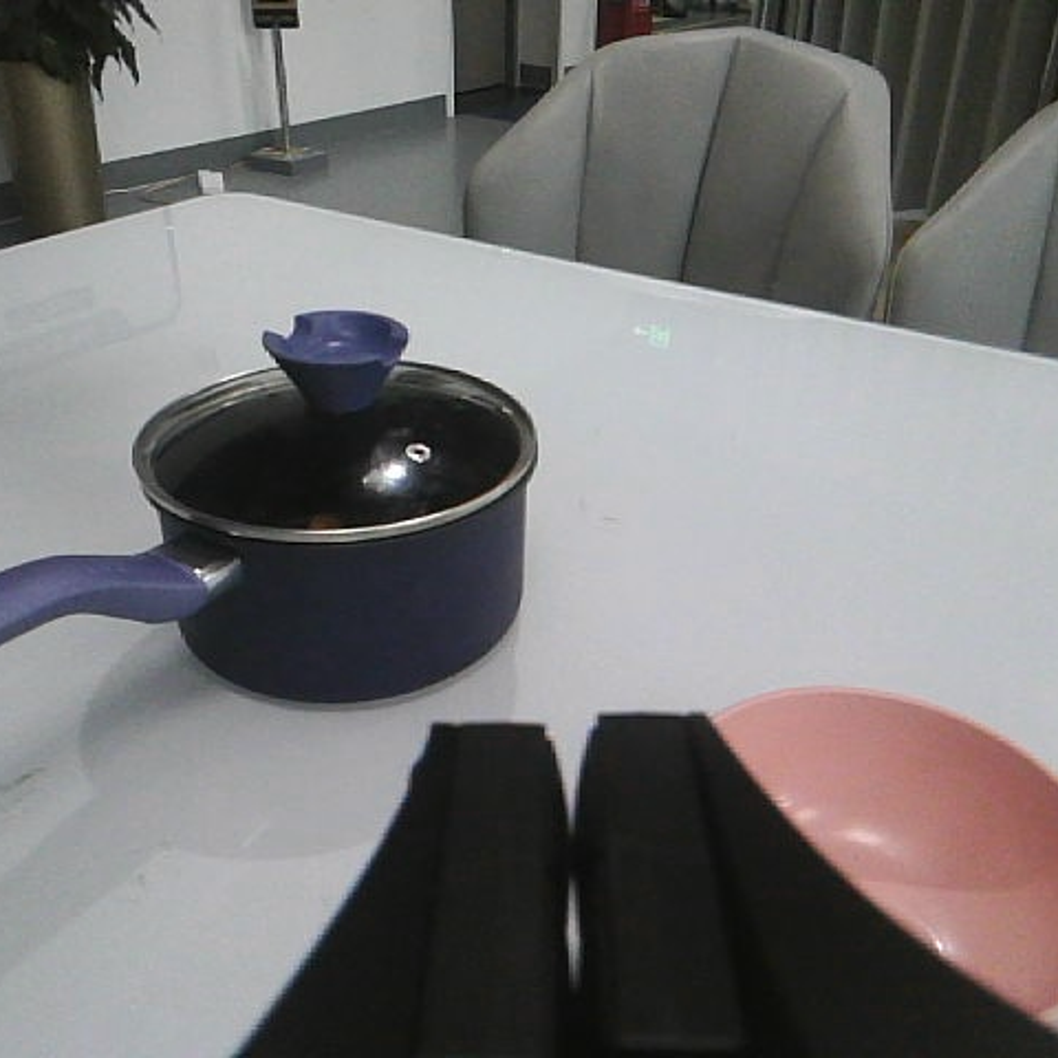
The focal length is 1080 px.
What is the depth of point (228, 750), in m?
0.43
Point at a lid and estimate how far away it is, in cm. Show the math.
Location: (397, 472)
Endpoints: (135, 461), (534, 447)
Size in the image = √((534 − 135)² + (461 − 447)²) = 399 px
True size ≈ 16.8 cm
Depth = focal length × true size ÷ size in the image = 1080 × 16.8 ÷ 399 = 45.5 cm
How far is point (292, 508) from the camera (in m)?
0.43
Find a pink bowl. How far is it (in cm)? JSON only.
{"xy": [944, 825], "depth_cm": 37.2}
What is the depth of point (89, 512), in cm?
59.1
